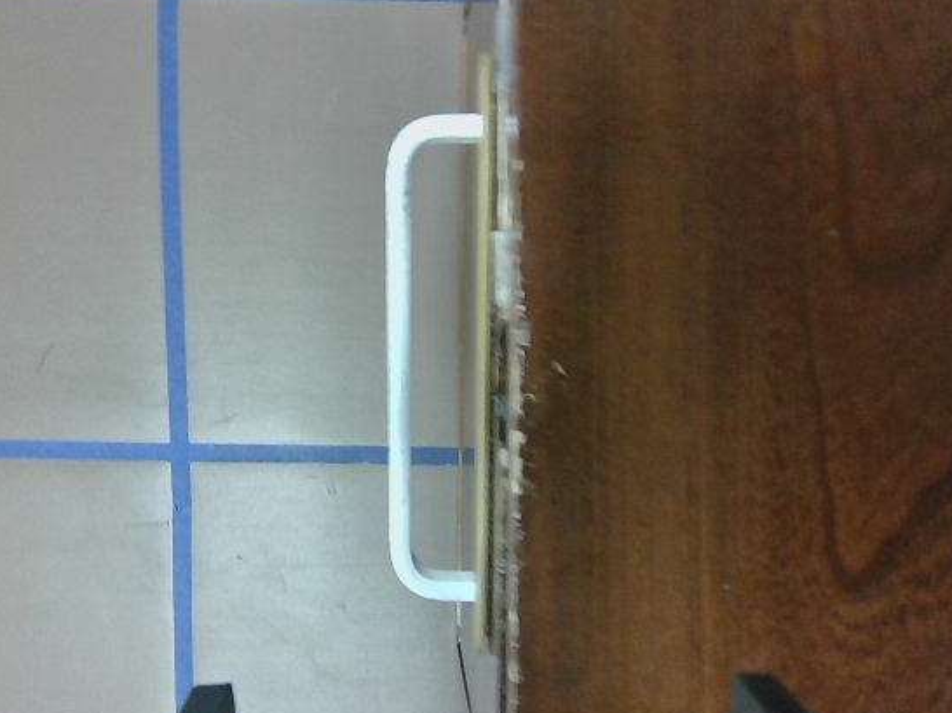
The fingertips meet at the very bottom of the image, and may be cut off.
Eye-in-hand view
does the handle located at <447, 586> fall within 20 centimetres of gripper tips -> yes
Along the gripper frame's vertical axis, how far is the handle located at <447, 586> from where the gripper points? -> 3.5 centimetres down
